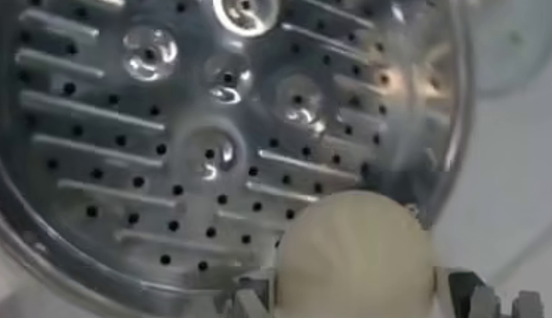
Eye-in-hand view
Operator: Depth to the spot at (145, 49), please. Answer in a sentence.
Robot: Its depth is about 322 millimetres.
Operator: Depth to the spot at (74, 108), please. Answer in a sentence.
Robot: Its depth is about 312 millimetres.
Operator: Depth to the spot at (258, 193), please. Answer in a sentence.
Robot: Its depth is about 343 millimetres.
